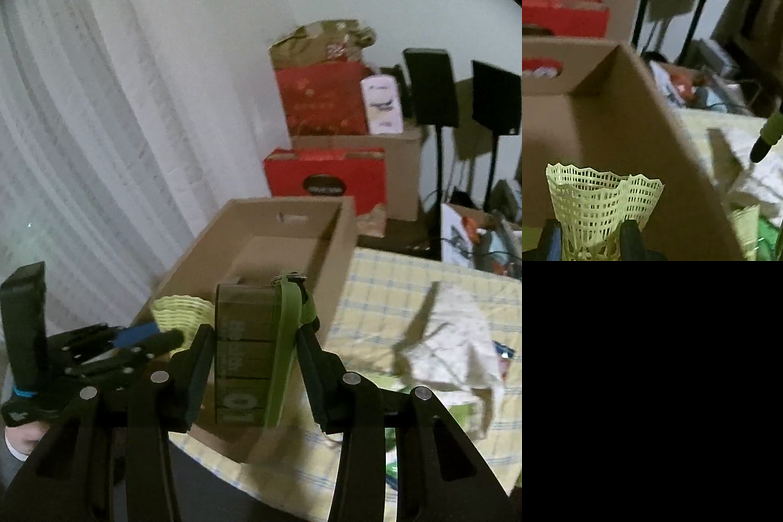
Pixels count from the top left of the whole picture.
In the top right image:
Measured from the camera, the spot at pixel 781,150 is 0.486m away.
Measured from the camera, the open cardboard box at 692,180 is 0.227m away.
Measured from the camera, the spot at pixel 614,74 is 0.379m away.
